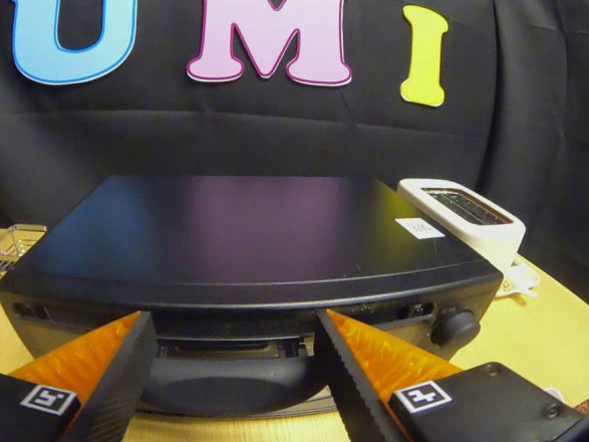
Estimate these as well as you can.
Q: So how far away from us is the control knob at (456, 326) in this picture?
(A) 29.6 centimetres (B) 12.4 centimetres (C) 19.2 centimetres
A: C
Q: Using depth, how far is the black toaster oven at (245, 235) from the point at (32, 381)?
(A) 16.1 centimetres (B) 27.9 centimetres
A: A
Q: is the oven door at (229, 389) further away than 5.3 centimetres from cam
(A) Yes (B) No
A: A
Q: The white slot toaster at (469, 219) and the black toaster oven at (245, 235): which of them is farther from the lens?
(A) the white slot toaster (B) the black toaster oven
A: A
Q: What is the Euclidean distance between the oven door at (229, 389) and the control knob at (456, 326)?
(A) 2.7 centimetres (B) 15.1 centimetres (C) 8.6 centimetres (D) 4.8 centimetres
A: B
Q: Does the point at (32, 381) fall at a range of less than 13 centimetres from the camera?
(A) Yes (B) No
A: A
